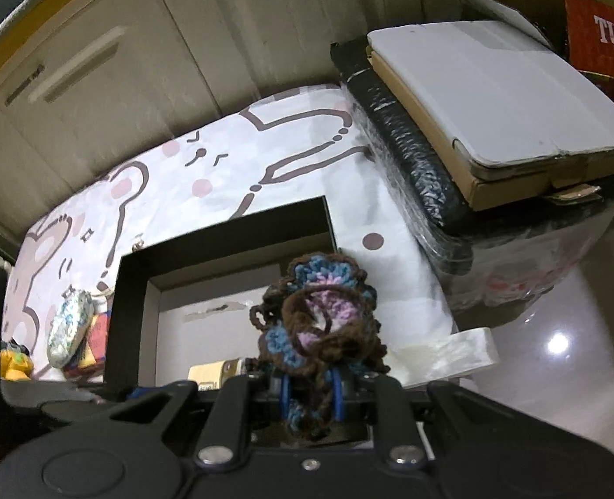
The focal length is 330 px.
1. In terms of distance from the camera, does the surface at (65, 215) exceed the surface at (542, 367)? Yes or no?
yes
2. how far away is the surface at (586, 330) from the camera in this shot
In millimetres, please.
328 millimetres
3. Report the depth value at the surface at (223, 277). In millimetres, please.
312 millimetres
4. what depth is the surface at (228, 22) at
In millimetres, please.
371 millimetres
